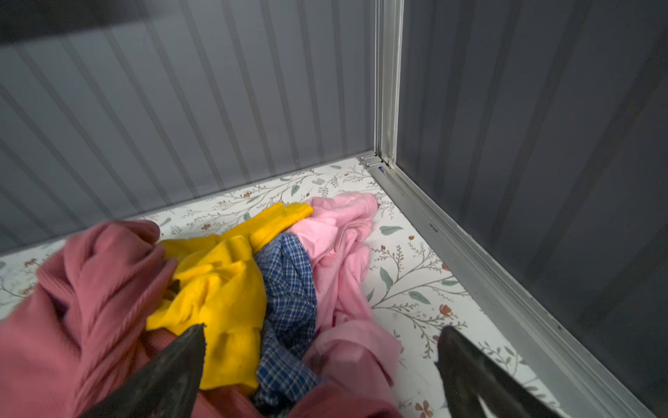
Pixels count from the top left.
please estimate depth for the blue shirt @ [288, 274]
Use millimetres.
About 220 millimetres from the camera.
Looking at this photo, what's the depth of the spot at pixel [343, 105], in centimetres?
Looks like 47.9 centimetres.
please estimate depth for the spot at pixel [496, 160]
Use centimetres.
That's 28.2 centimetres.
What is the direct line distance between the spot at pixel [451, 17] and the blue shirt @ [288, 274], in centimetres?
That's roughly 34.8 centimetres.
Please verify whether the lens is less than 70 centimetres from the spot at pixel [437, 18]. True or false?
true
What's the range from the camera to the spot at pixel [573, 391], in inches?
7.8 inches or so.
